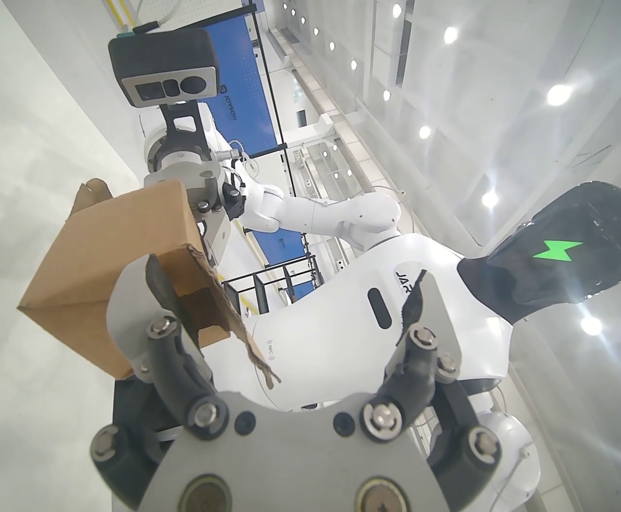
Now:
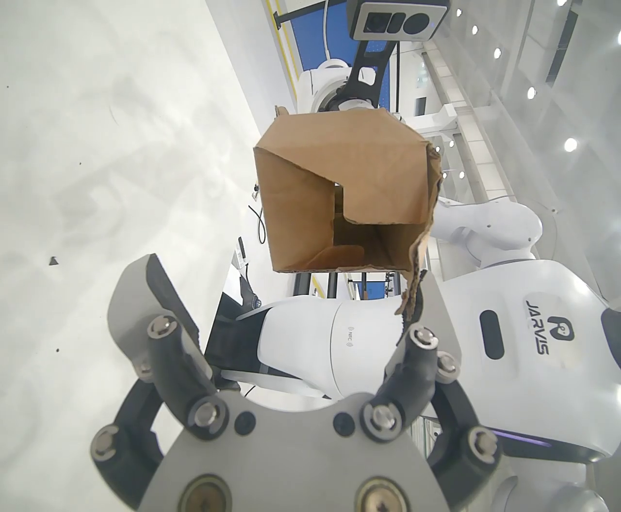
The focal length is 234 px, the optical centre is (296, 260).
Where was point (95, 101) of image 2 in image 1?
out of view
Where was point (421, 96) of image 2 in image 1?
[300, 109]
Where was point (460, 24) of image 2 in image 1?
[319, 42]
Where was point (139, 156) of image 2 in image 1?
out of view
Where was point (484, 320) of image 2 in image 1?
[371, 298]
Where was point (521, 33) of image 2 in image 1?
[369, 45]
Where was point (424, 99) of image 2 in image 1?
[303, 111]
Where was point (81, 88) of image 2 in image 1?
out of view
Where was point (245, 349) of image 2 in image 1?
hidden
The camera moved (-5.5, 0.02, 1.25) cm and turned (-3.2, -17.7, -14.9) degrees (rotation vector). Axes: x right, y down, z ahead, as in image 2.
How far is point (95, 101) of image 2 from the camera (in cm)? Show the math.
Match in image 1: out of view, so can't triangulate
Estimated depth ≈ 23.3 cm
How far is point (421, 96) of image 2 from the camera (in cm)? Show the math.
Match in image 1: (300, 109)
Lens distortion: too large to triangulate
Estimated depth ≈ 489.0 cm
